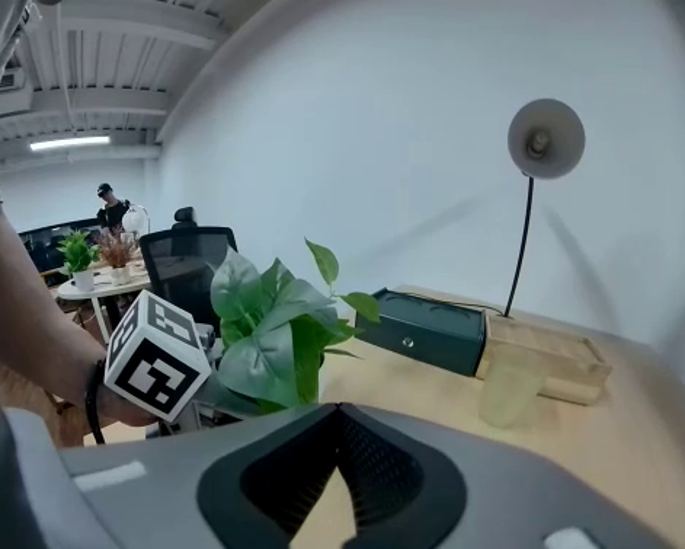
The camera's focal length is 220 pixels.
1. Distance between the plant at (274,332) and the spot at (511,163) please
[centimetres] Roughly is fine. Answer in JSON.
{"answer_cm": 86}
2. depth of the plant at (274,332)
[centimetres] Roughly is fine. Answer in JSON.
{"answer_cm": 15}
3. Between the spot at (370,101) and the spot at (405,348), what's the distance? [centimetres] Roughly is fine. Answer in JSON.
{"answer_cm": 100}
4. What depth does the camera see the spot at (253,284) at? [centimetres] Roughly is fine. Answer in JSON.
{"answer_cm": 19}
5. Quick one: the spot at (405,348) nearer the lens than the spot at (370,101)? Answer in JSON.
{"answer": true}
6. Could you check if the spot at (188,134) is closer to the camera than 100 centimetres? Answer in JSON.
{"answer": false}
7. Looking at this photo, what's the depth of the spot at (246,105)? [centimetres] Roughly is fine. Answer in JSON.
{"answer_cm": 132}
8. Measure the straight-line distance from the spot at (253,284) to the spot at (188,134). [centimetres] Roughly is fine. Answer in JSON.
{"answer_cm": 295}
